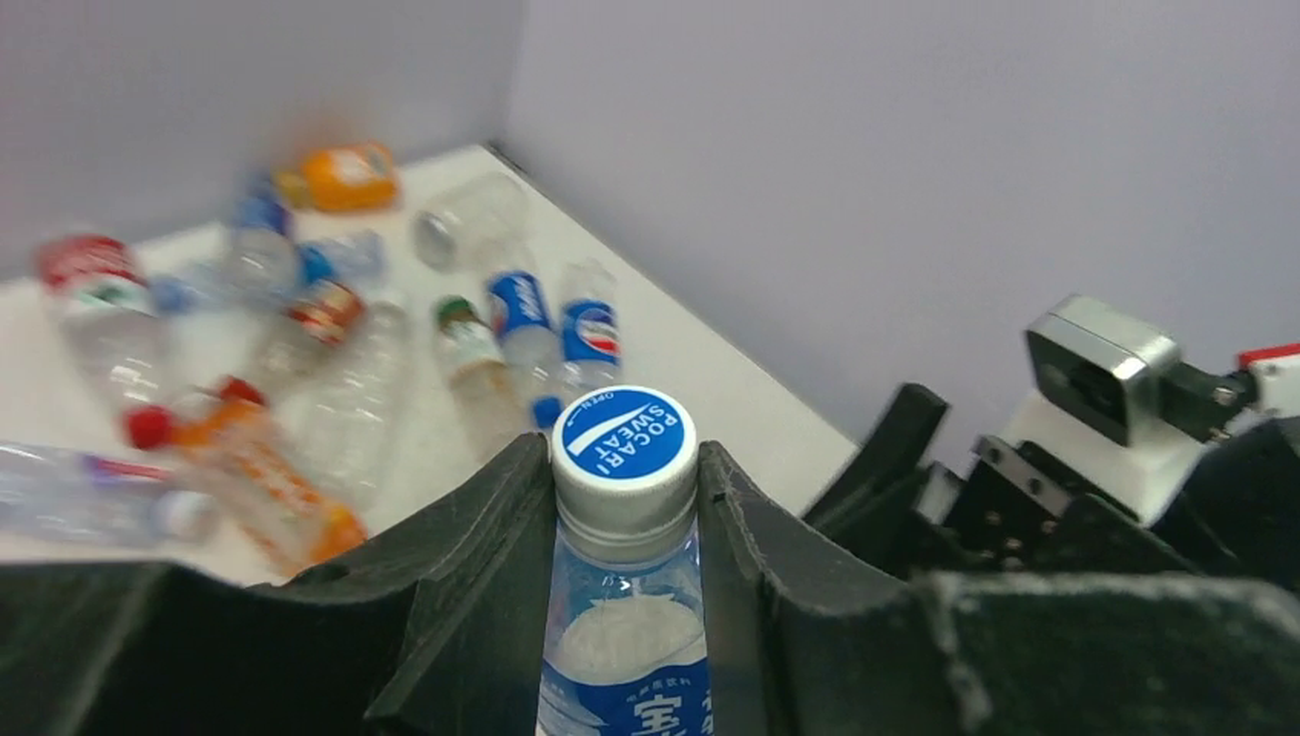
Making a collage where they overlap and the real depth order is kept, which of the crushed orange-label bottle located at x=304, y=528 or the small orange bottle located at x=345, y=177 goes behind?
the small orange bottle

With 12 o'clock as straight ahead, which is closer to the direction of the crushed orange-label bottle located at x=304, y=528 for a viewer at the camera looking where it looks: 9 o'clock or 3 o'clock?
9 o'clock

